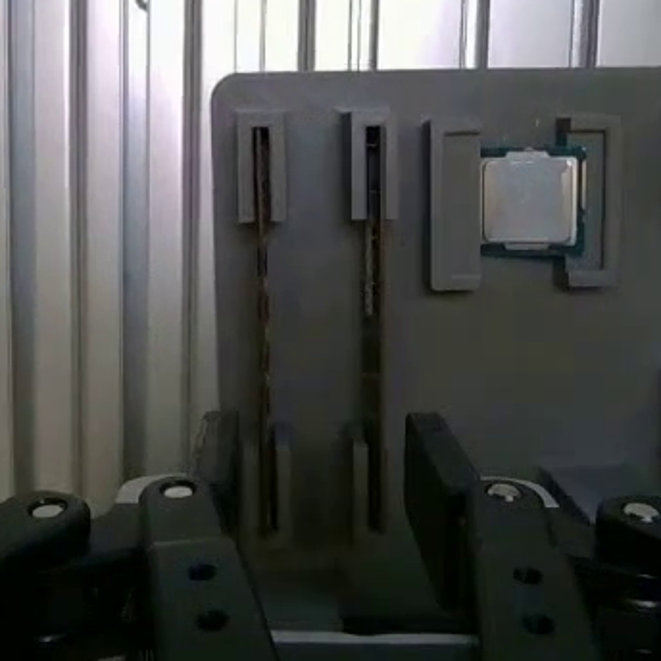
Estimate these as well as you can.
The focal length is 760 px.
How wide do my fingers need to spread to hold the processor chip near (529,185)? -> 3.2 centimetres
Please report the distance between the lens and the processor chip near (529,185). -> 25.5 centimetres
